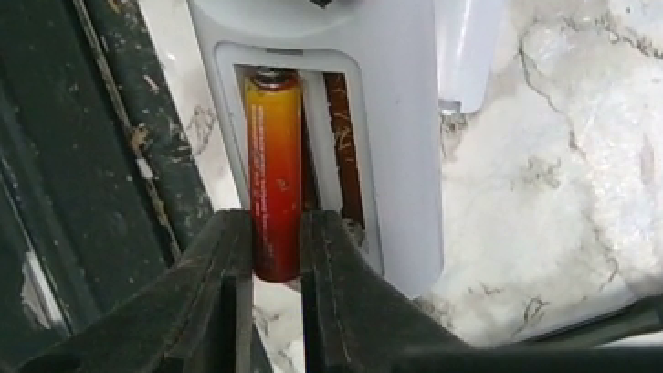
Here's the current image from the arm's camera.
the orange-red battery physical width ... 1 centimetre
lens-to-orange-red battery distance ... 13 centimetres
